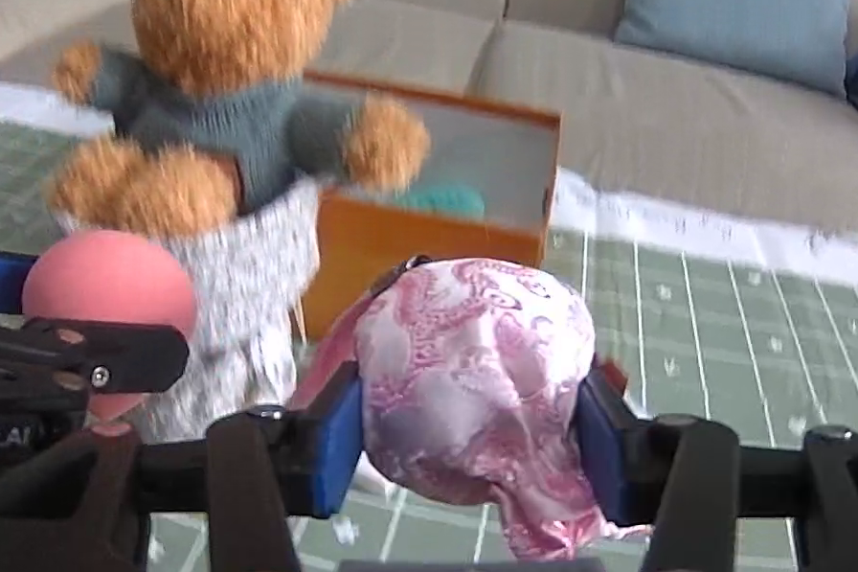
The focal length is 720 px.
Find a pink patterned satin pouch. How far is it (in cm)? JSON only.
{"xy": [471, 354], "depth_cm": 13.3}
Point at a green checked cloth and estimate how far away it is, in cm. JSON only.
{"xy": [774, 350], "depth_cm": 53.5}
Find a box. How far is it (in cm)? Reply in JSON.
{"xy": [492, 147], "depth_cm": 61.2}
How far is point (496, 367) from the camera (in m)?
0.131
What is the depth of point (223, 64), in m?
0.319
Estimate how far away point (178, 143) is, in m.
0.318
